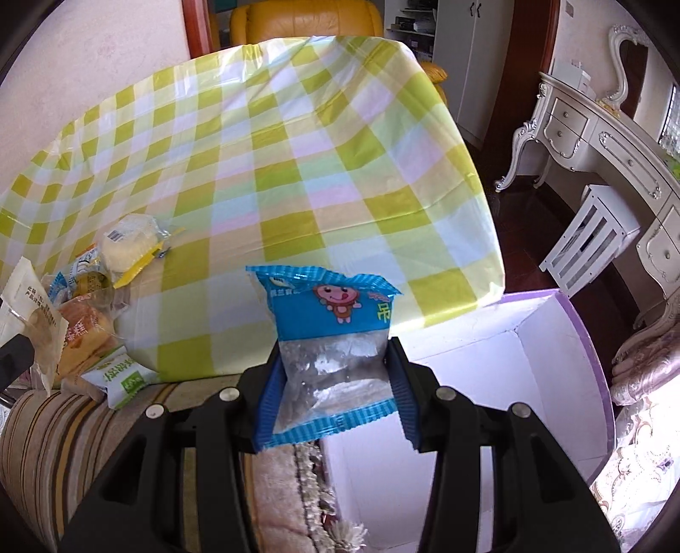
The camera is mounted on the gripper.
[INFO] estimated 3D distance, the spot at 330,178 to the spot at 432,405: 27.7cm
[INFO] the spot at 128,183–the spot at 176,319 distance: 34.8cm
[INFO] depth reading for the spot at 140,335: 18.7cm
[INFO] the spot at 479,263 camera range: 22.3cm
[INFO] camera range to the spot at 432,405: 7.4cm
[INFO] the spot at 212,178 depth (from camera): 31.3cm
